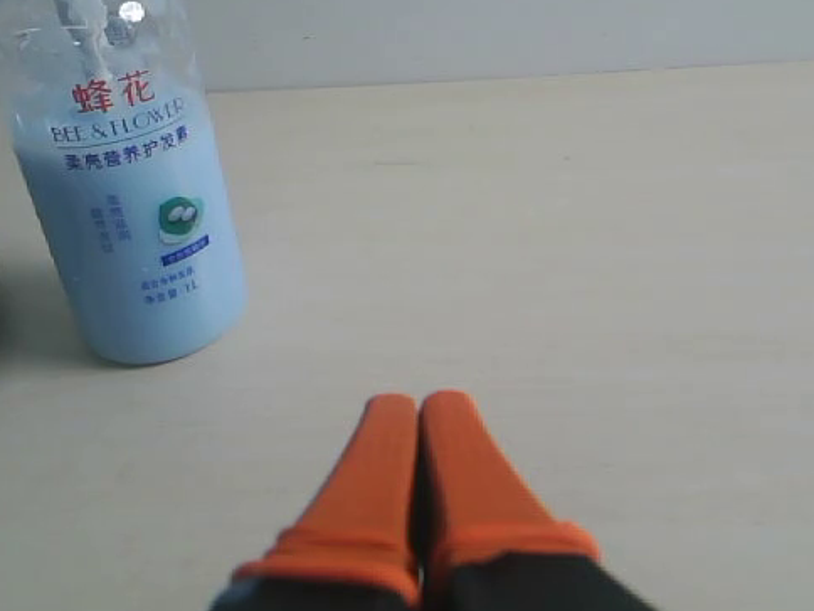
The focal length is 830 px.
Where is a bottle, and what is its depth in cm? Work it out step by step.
Location: (86, 53)
Edges: (13, 137), (198, 73)
Span in the image = sqrt((198 - 13)**2 + (137 - 73)**2) = 196 px
Actual span ~ 8.1 cm
Distance from the camera = focal length * actual span / span in the image = 830 * 8.1 / 196 = 34.3 cm
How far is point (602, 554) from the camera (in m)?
0.307
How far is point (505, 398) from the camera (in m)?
0.376
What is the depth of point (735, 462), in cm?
33.9
